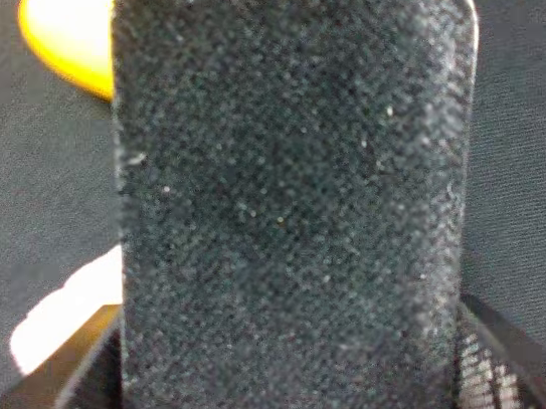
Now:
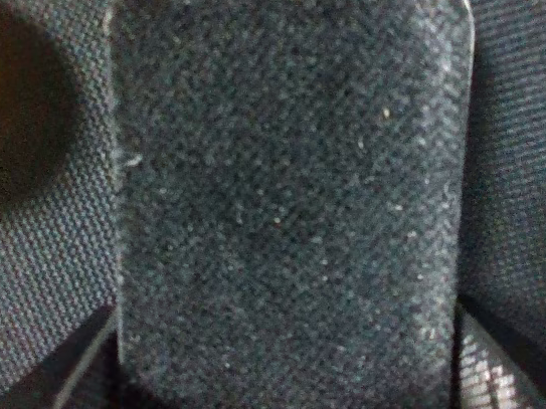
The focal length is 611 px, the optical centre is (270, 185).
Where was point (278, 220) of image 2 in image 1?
moved
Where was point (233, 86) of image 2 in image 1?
moved
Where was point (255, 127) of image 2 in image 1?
moved
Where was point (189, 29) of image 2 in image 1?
moved
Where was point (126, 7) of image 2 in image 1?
moved
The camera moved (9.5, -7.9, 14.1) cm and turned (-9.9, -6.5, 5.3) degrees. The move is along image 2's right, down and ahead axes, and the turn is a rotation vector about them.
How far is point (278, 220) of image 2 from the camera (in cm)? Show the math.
Match in image 1: it moved, so can't triangulate
Estimated depth ≈ 9.1 cm
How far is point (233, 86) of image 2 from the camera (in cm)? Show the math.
Match in image 1: it moved, so can't triangulate
Estimated depth ≈ 8.7 cm
